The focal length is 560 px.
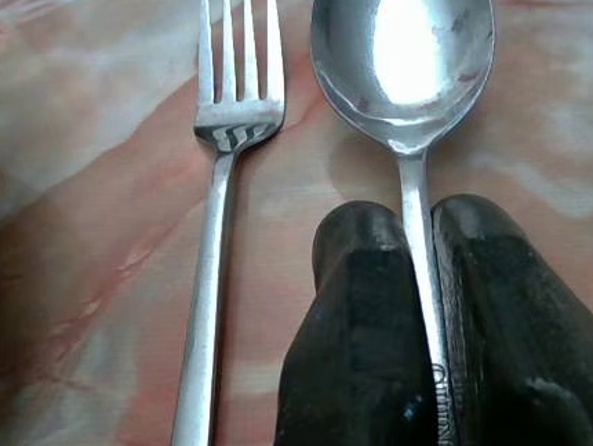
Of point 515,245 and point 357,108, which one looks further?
point 357,108

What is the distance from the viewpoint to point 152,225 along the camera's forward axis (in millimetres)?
135

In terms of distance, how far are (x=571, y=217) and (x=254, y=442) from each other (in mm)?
80

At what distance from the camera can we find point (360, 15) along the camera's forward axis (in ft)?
0.445

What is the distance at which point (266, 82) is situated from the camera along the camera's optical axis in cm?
16.2

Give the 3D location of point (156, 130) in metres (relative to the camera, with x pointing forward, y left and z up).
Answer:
(0.157, 0.038, 0.025)

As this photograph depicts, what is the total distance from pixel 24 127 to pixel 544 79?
0.145 m

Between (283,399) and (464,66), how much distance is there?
97mm

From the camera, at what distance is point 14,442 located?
109 millimetres

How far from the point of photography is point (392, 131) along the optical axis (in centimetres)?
13.1

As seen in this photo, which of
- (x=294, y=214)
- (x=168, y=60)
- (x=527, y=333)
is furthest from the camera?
(x=168, y=60)

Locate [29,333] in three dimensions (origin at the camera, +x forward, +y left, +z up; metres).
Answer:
(0.124, 0.057, -0.024)

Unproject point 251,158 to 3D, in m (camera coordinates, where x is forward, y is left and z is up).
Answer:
(0.145, 0.011, 0.016)

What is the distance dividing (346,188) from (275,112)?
0.033 m

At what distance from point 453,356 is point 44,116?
140mm

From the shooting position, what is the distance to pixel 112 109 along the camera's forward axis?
0.166m

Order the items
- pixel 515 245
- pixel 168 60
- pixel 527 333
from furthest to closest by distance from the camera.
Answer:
1. pixel 168 60
2. pixel 515 245
3. pixel 527 333

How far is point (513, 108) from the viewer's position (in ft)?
0.448

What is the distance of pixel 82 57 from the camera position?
0.607ft

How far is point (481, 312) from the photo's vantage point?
65 mm

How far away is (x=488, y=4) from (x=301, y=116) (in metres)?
0.054

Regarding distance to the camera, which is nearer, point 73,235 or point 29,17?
point 73,235

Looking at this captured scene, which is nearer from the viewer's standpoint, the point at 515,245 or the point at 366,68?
the point at 515,245
